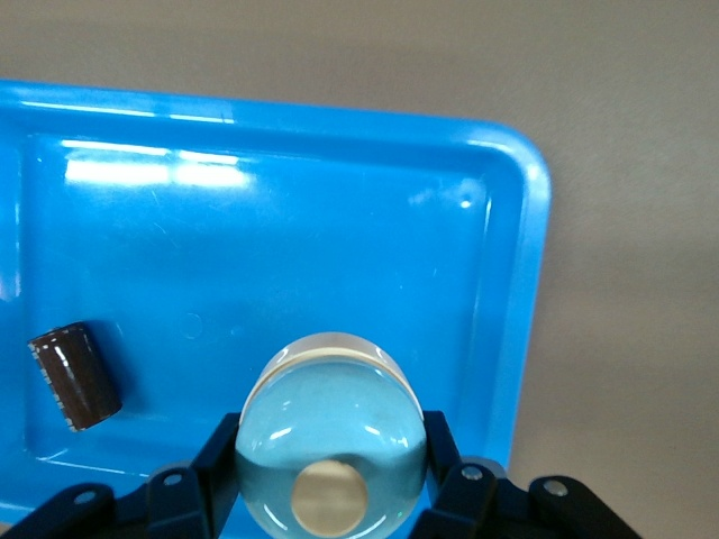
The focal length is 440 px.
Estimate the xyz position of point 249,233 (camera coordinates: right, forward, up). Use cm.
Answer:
(-6.7, 26.0, 2.3)

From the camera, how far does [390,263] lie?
10.08 inches

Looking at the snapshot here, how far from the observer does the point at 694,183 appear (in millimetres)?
241

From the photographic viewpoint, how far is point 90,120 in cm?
23.7

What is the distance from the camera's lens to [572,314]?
0.26 m

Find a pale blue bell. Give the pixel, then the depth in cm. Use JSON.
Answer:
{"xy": [329, 427], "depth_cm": 11.6}

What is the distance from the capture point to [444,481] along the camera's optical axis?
0.376 feet

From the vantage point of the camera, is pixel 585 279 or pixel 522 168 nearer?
pixel 522 168

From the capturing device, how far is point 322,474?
110 millimetres

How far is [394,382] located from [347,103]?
17.5 cm

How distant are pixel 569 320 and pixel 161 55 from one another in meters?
0.29

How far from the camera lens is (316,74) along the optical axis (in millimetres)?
247

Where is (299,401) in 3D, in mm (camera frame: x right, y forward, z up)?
(-17, 120, -36)

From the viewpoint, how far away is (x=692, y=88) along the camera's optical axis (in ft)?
0.77

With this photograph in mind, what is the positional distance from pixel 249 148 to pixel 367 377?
17.3cm

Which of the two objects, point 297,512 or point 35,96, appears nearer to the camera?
point 297,512

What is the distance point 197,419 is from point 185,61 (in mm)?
221
